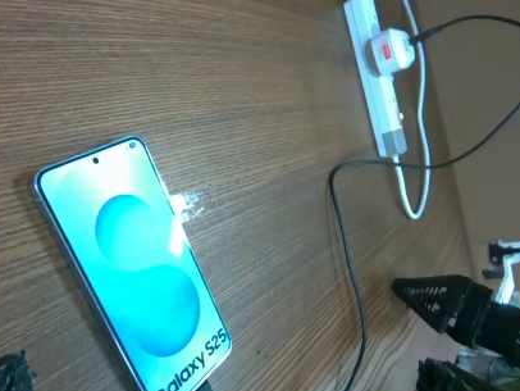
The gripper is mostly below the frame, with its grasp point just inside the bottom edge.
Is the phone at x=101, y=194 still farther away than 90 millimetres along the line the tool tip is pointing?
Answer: yes
